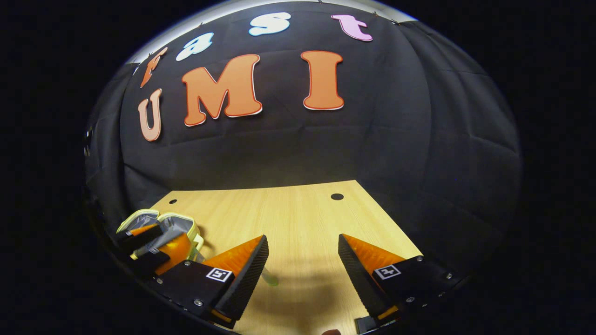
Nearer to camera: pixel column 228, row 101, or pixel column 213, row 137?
pixel column 228, row 101
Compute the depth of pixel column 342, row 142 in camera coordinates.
60 centimetres
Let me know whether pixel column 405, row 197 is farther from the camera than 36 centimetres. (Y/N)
Y
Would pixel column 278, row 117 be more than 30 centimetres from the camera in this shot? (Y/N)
Y
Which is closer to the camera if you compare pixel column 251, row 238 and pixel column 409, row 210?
pixel column 251, row 238
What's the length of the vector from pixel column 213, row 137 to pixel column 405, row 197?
100 centimetres
